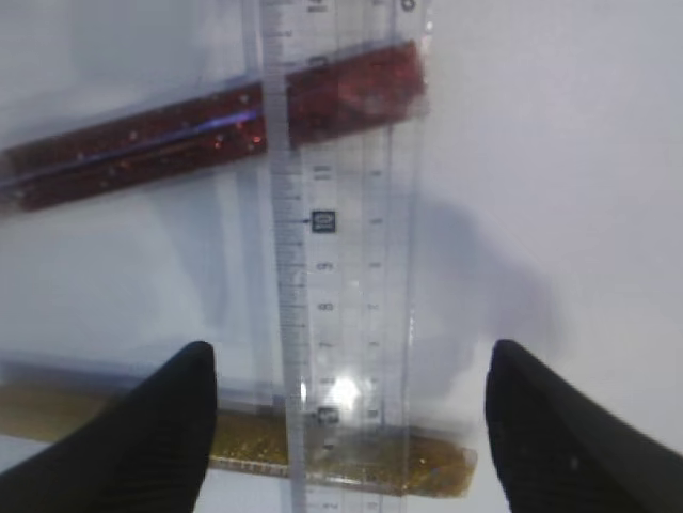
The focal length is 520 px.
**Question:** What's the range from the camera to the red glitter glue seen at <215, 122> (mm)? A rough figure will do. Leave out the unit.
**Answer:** 100

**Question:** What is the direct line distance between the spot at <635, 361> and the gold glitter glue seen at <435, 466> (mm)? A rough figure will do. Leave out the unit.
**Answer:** 57

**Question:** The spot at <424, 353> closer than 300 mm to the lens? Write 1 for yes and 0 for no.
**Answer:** 1

